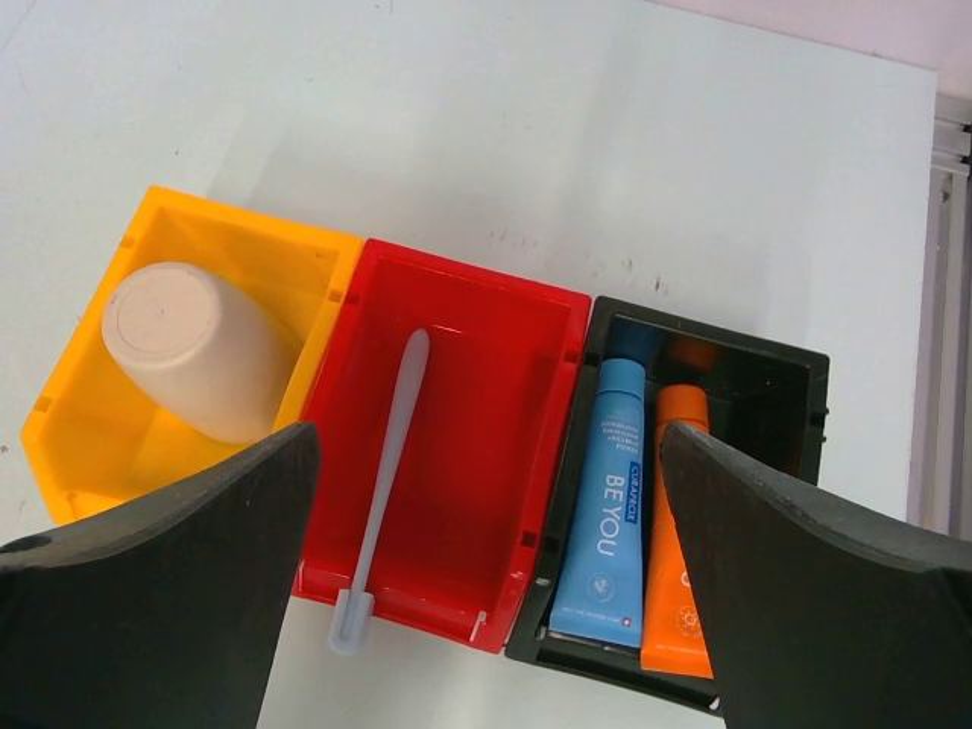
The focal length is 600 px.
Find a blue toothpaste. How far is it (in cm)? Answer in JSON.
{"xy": [599, 600], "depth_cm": 28.7}
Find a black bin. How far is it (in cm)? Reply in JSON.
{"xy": [764, 386], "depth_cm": 32.1}
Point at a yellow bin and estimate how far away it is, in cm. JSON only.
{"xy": [102, 447], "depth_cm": 31.4}
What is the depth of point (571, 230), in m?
0.401
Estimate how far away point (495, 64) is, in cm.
44.1
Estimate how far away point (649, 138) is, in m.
0.425
